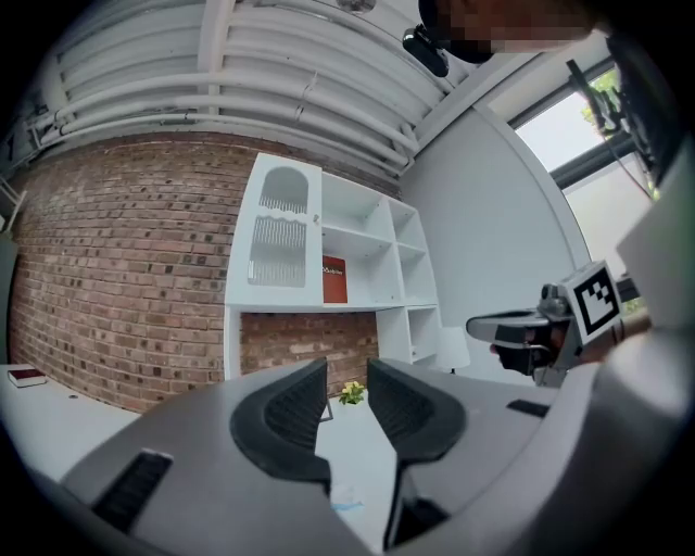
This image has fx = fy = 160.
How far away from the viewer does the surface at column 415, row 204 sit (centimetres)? Depth: 150.4 cm.
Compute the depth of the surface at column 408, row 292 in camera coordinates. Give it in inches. About 41.0 in from the camera.
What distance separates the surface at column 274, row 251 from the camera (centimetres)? 51.0 cm.
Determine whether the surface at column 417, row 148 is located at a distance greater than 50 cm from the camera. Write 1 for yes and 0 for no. 1
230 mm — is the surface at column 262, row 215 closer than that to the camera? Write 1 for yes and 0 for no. 0
